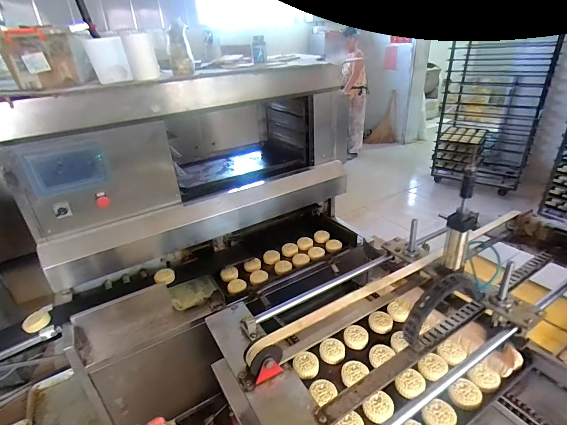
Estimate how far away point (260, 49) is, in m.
1.396
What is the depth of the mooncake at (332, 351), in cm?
93.7
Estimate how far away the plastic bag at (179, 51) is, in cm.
111.0
